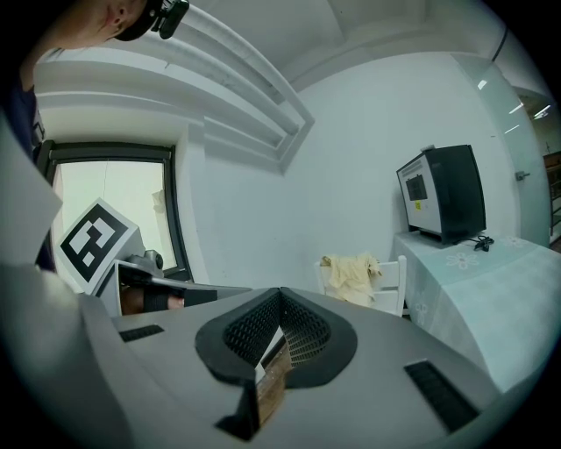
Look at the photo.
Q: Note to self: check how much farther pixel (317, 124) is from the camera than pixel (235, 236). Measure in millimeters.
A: about 312 mm
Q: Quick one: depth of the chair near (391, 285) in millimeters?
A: about 381 mm
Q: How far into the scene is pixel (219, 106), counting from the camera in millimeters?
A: about 792 mm
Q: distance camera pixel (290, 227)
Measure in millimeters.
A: about 1341 mm
